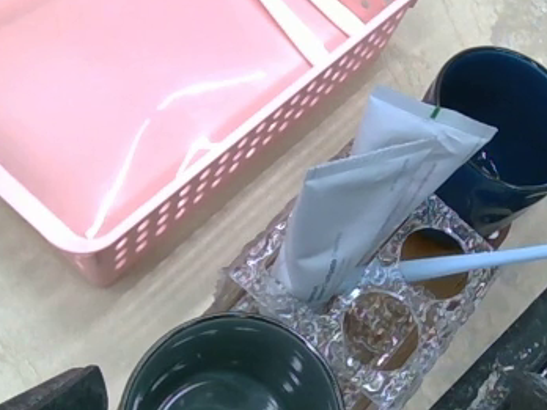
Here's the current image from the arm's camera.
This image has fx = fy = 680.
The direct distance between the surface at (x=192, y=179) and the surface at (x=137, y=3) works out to 19cm.
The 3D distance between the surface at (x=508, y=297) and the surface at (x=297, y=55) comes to 22cm.
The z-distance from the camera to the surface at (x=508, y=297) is 44cm.
